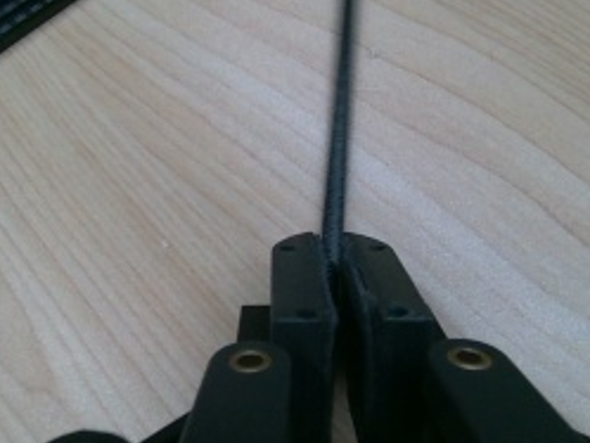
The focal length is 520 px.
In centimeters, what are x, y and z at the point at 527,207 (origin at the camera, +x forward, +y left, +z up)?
(12.1, -5.4, 0.3)

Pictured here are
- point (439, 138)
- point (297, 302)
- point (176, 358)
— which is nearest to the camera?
point (297, 302)

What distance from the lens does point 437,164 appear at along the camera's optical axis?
0.410 feet

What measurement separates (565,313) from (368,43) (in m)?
0.08

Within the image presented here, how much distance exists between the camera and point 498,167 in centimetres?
12.5

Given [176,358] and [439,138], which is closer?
[176,358]

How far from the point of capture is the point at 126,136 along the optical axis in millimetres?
127

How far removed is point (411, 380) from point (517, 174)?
0.229 feet

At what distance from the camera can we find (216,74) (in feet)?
0.44

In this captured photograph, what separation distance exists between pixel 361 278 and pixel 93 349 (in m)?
0.06

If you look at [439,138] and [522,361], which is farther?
[439,138]

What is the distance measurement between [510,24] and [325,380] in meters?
0.12

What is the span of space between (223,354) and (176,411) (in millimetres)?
40

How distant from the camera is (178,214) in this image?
11.9cm

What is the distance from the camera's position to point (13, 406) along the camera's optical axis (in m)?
0.10

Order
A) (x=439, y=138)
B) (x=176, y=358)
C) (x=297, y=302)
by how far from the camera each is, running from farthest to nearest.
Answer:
(x=439, y=138), (x=176, y=358), (x=297, y=302)

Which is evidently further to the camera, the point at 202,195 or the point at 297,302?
the point at 202,195

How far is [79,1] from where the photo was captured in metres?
0.14

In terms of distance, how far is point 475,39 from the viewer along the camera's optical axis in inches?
5.50

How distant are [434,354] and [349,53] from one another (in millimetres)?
91

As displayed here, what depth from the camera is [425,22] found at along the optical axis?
0.14 metres

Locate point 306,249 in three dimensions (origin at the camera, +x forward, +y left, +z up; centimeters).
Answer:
(9.2, -0.2, -0.5)

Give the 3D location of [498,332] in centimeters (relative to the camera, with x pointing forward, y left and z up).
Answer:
(11.0, -4.3, -2.4)
